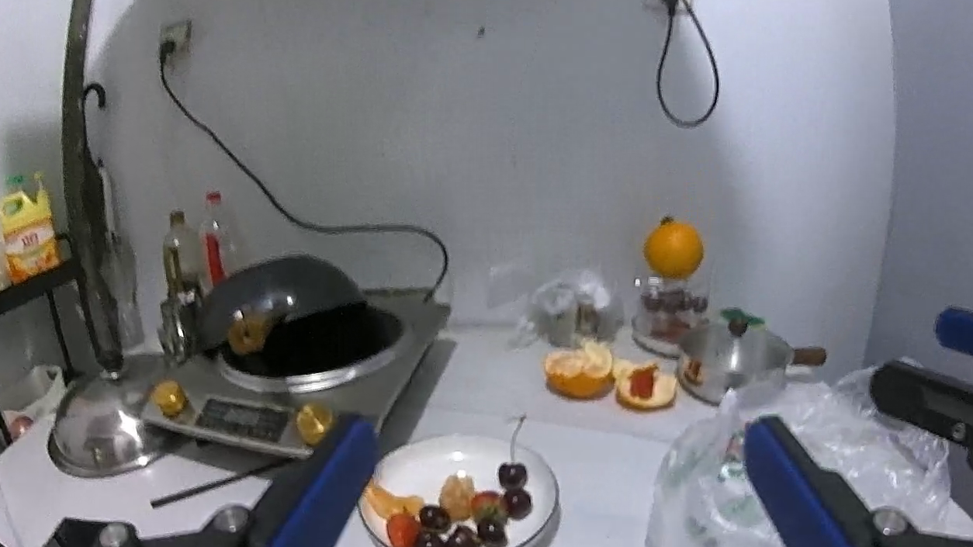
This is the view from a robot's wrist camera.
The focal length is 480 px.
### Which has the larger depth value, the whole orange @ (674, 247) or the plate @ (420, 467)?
I think the whole orange.

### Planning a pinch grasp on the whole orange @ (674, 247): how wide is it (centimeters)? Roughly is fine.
About 9 centimeters across.

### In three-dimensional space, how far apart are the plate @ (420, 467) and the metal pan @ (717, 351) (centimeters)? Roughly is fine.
About 44 centimeters.

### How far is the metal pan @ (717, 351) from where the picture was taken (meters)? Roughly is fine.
Its depth is about 0.66 meters.

